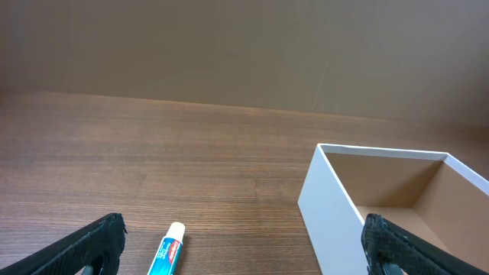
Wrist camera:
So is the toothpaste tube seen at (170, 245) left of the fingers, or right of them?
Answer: Left.
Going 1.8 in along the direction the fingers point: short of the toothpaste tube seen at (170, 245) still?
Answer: Yep.
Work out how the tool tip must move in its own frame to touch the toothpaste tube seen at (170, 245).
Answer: Left: 2.9 in, down: 5.3 in and forward: 4.1 in.
